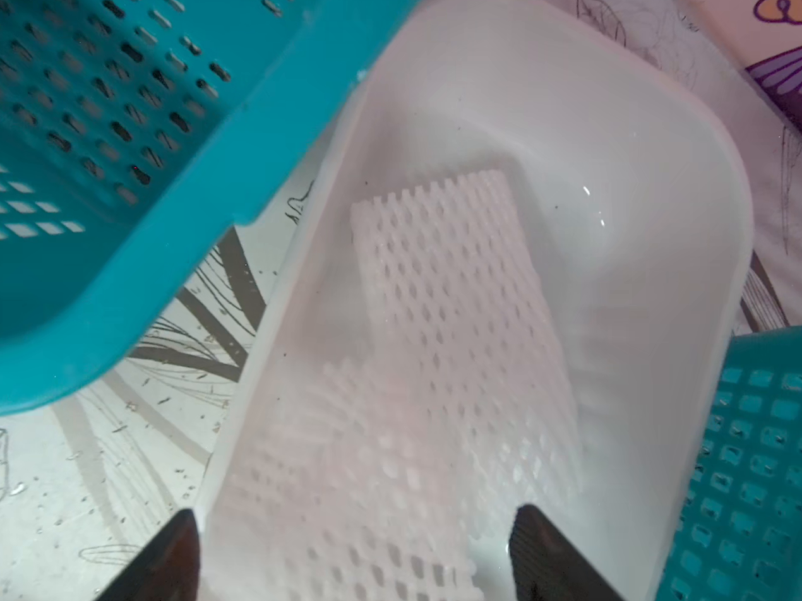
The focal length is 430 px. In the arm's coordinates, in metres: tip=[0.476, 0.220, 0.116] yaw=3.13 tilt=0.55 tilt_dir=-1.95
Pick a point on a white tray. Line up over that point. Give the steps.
White tray: at (499, 86)
Spot straight below the gripper: (310, 421)
Error right in the picture ≈ 0.073 m
Error up in the picture ≈ 0.136 m
Picture right, in the arm's axes = (cos(yaw), sin(yaw)) = (cos(3.13), sin(3.13)) = (-1.000, 0.012)
Picture up, in the arm's axes = (-sin(yaw), cos(yaw)) = (-0.012, -1.000)
Move = error right · picture right + error up · picture up = 0.073 · (-1.000, 0.012) + 0.136 · (-0.012, -1.000) = (-0.075, -0.135) m
Target = tip + move = (0.476, 0.220) + (-0.075, -0.135) = (0.401, 0.085) m
Distance to move = √((-0.075)² + (-0.135)²) = 0.154 m
Lined up before moving (within 0.02 m)? 0.154 ≥ 0.02, so no
